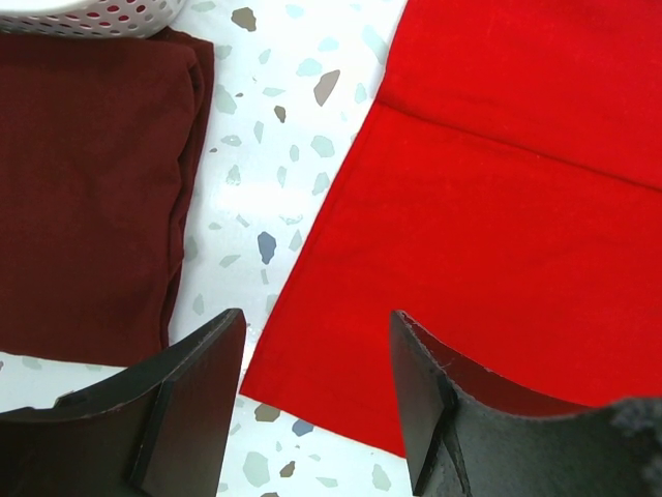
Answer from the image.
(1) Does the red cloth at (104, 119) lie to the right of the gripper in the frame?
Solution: No
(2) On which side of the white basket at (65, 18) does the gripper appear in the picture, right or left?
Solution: right
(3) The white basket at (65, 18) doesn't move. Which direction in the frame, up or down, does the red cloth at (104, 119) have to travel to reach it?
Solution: up
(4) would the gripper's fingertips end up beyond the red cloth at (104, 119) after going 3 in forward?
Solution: No
